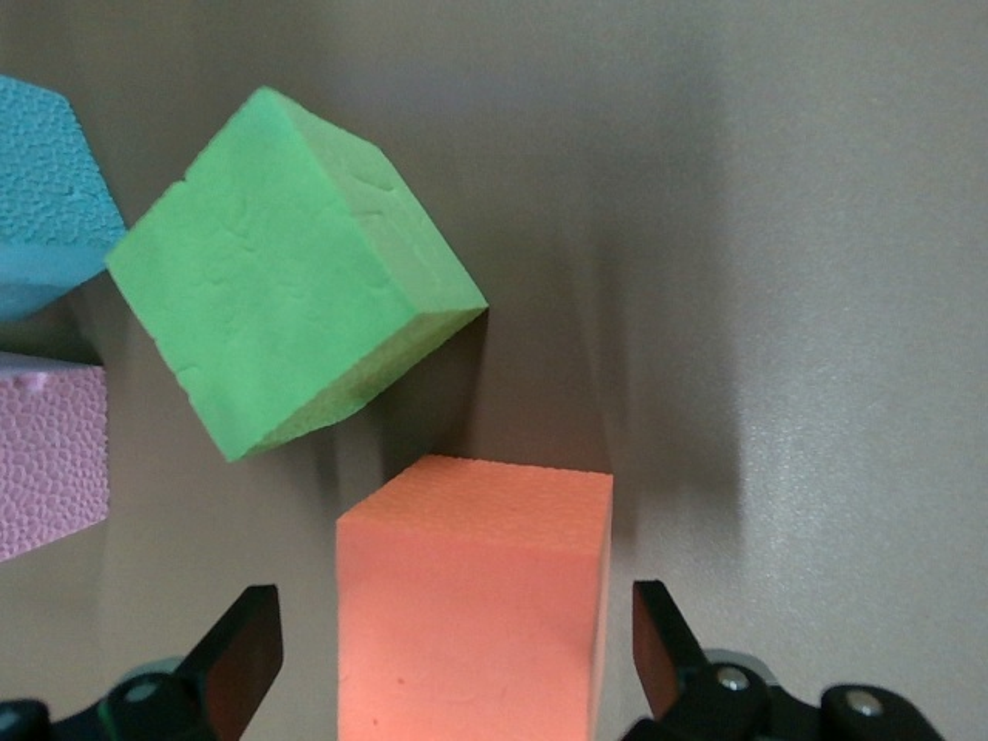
If this shot were printed on clear film and looked at from the front, would the green block near [295, 272] appear on the right or left of the orange block near [471, 602]?
[A] right
[B] left

B

To guard the orange block near [471, 602] against a sideways collision with the green block near [295, 272], on which side of the orange block near [471, 602] should a bumper go, left or right?
[A] left
[B] right

A

